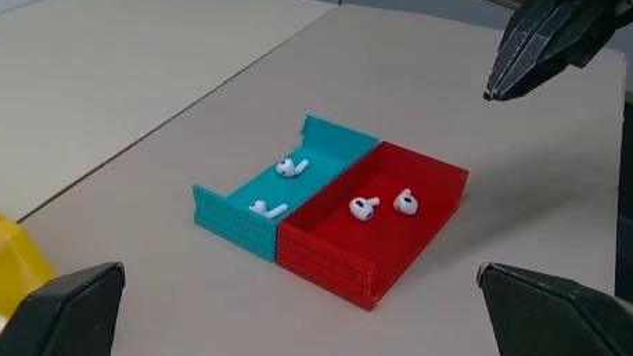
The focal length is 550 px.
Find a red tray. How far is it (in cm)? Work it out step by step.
Pixel: (370, 244)
Edges: (331, 182), (417, 256)
Apparent size = sqrt((417 - 331)**2 + (256 - 182)**2) = 113 px
True size ~ 8.1 cm
Distance from the camera = focal length * true size / apparent size = 550 * 8.1 / 113 = 39.4 cm
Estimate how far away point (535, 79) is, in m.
0.221
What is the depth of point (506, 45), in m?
0.226
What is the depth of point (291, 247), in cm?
34.2
